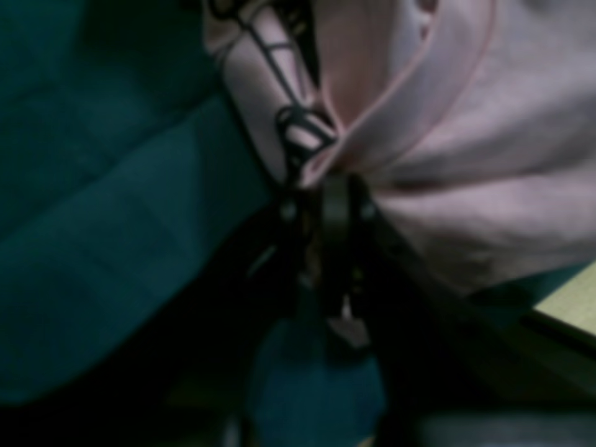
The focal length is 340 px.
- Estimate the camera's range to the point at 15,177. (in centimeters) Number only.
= 15.0
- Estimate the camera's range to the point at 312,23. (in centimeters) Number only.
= 12.7
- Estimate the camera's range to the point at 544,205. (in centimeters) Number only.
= 14.1
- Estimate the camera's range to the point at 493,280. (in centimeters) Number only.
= 14.8
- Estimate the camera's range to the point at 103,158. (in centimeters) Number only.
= 15.0
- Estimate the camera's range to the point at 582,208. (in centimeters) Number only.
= 14.2
